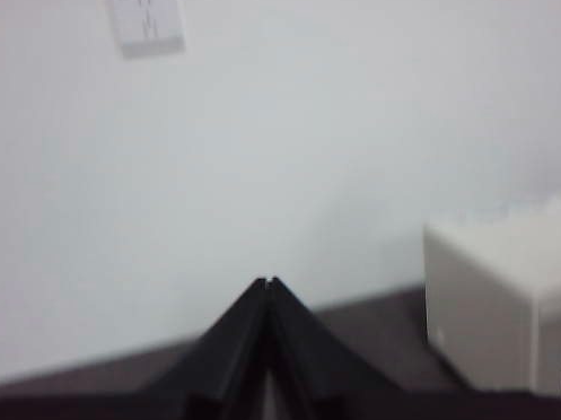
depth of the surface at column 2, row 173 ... 67.0 cm
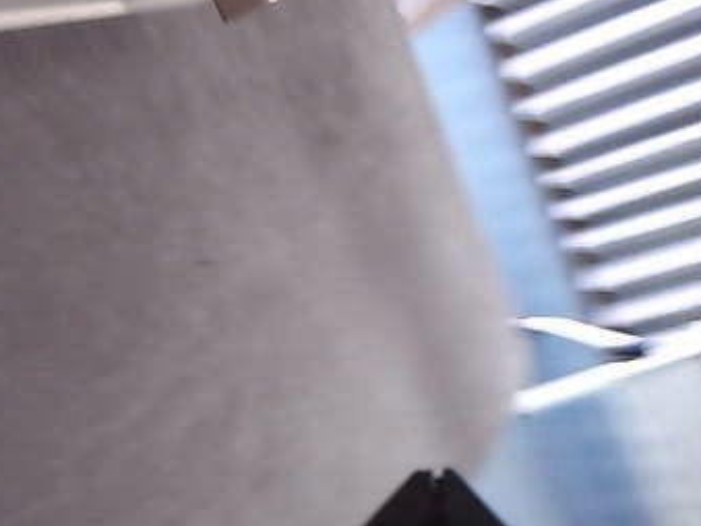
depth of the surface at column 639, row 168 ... 308.8 cm
